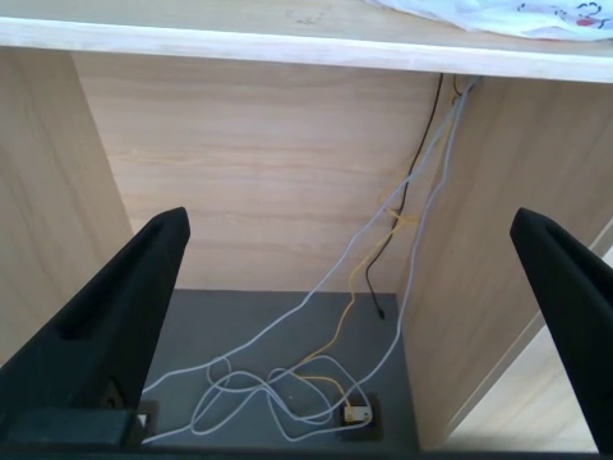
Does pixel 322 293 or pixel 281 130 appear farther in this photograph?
pixel 322 293

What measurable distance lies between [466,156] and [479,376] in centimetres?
40.5

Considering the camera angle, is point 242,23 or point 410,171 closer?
point 242,23

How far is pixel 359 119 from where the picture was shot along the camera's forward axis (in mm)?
901

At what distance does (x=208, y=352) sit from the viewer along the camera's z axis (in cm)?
118.6

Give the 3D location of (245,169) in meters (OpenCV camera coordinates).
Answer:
(-0.133, -0.134, 0.997)

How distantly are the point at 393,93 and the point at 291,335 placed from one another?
704mm

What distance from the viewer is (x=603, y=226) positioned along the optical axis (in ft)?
1.535

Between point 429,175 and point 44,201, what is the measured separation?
0.765 m

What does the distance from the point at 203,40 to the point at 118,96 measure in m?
0.674

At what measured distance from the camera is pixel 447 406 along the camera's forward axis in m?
0.888

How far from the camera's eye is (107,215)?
982mm

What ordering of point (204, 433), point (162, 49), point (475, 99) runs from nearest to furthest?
point (162, 49), point (475, 99), point (204, 433)

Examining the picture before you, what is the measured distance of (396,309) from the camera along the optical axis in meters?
1.274

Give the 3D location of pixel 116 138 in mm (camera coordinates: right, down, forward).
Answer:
(-396, -190, 942)

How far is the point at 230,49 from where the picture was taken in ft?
0.953

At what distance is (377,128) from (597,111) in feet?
1.547

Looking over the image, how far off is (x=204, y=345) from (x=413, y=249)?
0.621 m

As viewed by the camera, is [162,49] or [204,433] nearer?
[162,49]

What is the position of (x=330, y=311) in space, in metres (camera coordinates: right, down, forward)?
(0.074, 0.242, 1.269)

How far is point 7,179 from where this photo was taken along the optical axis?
664 millimetres

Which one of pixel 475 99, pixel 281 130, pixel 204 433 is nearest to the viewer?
pixel 475 99

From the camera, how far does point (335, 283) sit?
127.9 cm
